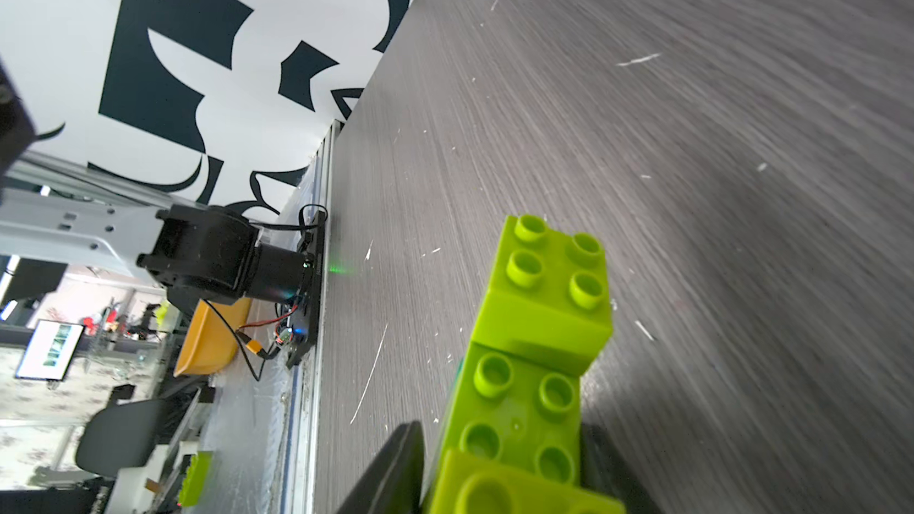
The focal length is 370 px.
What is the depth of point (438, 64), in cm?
38.2
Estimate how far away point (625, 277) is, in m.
0.16
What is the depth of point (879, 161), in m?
0.11
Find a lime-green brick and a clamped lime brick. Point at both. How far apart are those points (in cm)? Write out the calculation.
Lime-green brick: pixel (512, 419), depth ≈ 8.2 cm
Clamped lime brick: pixel (542, 256), depth ≈ 9.4 cm
Offset across the image ≈ 3.4 cm
Depth offset = 9.4 - 8.2 = 1.2 cm
Distance = sqrt(offset across the image^2 + depth offset^2) = sqrt(3.4^2 + 1.2^2) = 3.6 cm
